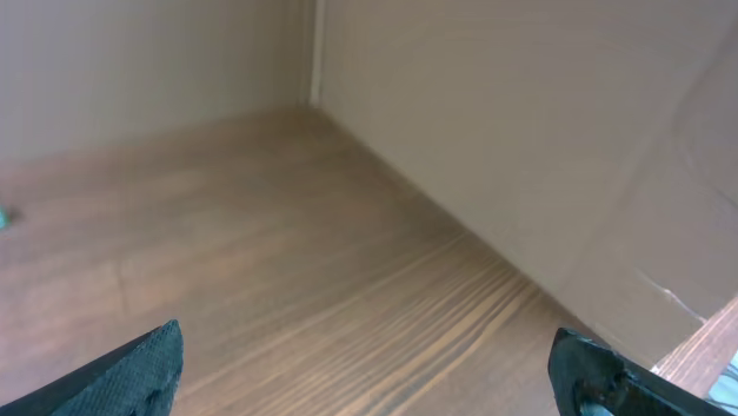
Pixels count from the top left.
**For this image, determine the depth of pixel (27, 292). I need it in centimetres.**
Its depth is about 44.8 cm.

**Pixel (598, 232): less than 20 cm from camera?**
nope

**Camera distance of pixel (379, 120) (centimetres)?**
Maybe 75.2 cm.

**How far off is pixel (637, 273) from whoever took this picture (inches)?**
Its depth is about 18.6 in.

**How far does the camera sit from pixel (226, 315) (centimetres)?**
46.3 cm.

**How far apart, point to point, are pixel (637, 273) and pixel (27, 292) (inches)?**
Around 29.1 in, point to point.

